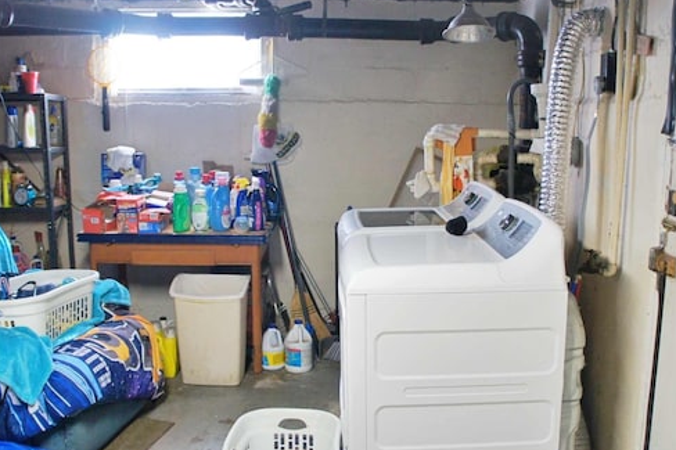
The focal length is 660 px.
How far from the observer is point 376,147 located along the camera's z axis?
13.7ft

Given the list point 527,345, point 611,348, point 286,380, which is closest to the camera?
point 527,345

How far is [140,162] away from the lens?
4.26 m

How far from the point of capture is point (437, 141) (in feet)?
10.6

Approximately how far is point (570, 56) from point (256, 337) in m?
2.29

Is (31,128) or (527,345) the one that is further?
(31,128)

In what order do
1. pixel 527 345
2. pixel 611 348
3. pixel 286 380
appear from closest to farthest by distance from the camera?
pixel 527 345, pixel 611 348, pixel 286 380

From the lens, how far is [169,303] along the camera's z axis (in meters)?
4.39

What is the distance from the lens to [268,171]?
13.7ft

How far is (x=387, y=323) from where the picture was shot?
1822 millimetres

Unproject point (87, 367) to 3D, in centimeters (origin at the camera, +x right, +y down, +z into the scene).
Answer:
(-100, 57, 269)

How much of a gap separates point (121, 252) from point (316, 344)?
1252mm

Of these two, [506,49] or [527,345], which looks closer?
[527,345]

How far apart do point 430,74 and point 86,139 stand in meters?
2.21

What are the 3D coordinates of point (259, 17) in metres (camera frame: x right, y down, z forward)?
(-0.44, -1.18, 3.80)

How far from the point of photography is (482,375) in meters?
1.87

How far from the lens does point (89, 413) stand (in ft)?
9.10

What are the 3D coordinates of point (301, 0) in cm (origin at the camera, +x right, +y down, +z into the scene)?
(-22, -136, 406)

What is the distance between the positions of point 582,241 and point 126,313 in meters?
2.23

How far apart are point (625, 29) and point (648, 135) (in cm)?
37

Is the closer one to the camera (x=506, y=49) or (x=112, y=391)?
(x=112, y=391)

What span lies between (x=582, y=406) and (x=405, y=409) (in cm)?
114

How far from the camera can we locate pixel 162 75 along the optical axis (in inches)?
170
